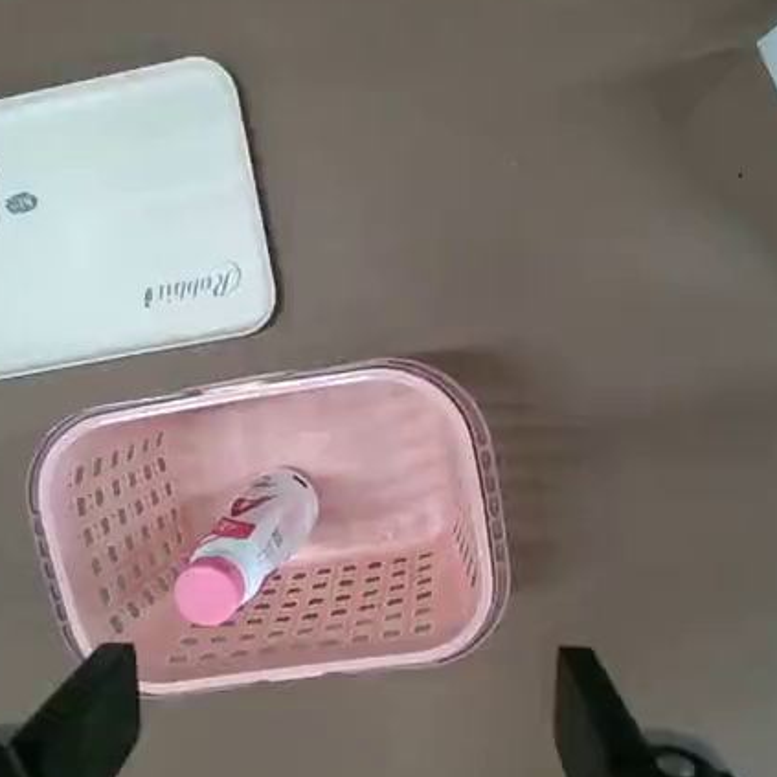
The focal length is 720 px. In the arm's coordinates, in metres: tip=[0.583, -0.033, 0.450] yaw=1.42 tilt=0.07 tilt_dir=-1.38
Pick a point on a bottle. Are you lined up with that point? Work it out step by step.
Bottle: pixel (269, 520)
Spot straight below the gripper: (425, 405)
Offset right in the image ≈ -0.103 m
Offset up in the image ≈ -0.067 m
Image right, in the arm's axes = (cos(yaw), sin(yaw)) = (cos(1.42), sin(1.42)) = (0.150, 0.989)
Image up, in the arm's axes = (-sin(yaw), cos(yaw)) = (-0.989, 0.150)
Move = offset right · image right + offset up · image up = -0.103 · (0.150, 0.989) + (-0.067) · (-0.989, 0.150) = (0.051, -0.112) m
Goal = tip + move = (0.583, -0.033) + (0.051, -0.112) = (0.634, -0.145) m
Length of the move = √(0.051² + (-0.112)²) = 0.123 m
Lined up (within 0.02 m)? 0.123 ≥ 0.02, so no
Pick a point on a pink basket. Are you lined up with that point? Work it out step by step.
Pink basket: pixel (395, 581)
Spot straight below the gripper: (425, 405)
Offset right in the image ≈ -0.020 m
Offset up in the image ≈ -0.134 m
Image right, in the arm's axes = (cos(yaw), sin(yaw)) = (cos(1.42), sin(1.42)) = (0.150, 0.989)
Image up, in the arm's axes = (-sin(yaw), cos(yaw)) = (-0.989, 0.150)
Move = offset right · image right + offset up · image up = -0.020 · (0.150, 0.989) + (-0.134) · (-0.989, 0.150) = (0.130, -0.040) m
Goal = tip + move = (0.583, -0.033) + (0.130, -0.040) = (0.713, -0.073) m
Length of the move = √(0.130² + (-0.040)²) = 0.136 m
Lined up (within 0.02 m)? 0.136 ≥ 0.02, so no
